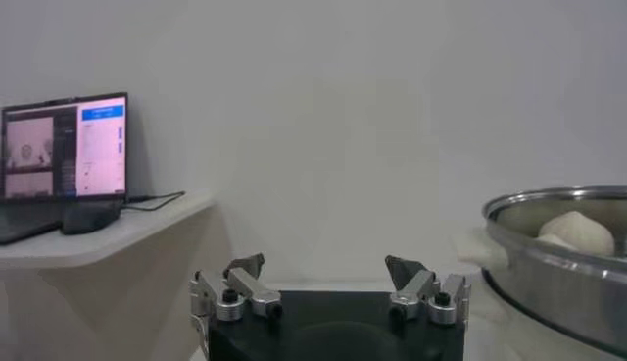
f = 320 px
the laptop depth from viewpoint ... 77.3 cm.
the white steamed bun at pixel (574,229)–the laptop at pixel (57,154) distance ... 102.4 cm.
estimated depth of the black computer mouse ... 52.0 cm.
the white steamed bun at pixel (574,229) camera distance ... 38.9 cm.
